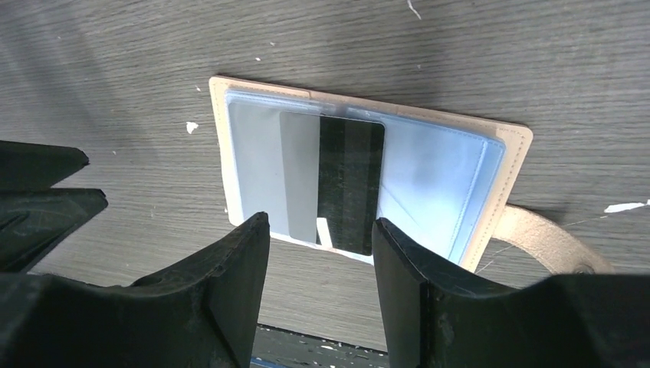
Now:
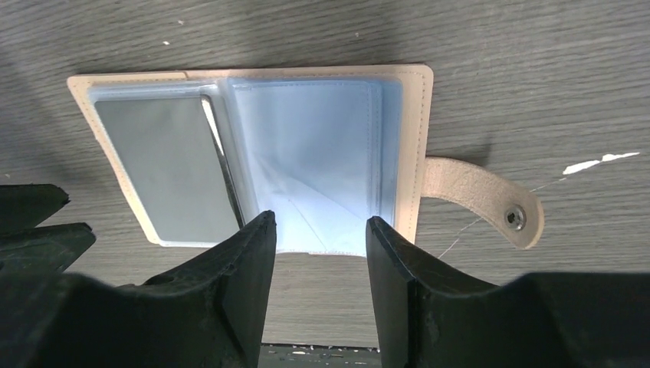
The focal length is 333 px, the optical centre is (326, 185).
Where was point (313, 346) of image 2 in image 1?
[341, 343]
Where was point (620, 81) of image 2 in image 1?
out of view
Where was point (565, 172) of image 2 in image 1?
[607, 210]
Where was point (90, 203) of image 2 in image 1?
[172, 183]
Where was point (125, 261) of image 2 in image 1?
[190, 237]
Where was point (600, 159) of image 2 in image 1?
[645, 203]
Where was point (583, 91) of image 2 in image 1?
[630, 136]
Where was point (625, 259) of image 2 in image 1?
out of view
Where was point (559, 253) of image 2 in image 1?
hidden
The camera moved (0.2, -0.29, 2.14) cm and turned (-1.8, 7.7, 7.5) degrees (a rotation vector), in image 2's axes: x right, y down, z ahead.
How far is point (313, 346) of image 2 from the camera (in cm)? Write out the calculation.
In image 1: (341, 343)
Lens distortion: small
Corrected for the turn = (341, 343) rotated by (1.8, -7.7, -7.5) degrees = (316, 330)
Shift in y = 330 - 346 = -16 px
Pixels from centre = 330 - 185 = 145 px
Depth = (focal length · move down - pixels from centre · move ahead) / shift = (333 · (-0.29) - 145 · 2.14) / (-16) = (-96.57 - 310.3) / (-16) = -406.87 / (-16) = 25.4 cm
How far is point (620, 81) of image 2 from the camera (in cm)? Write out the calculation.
In image 1: out of view, so can't triangulate
Depth ≈ 12.0 cm
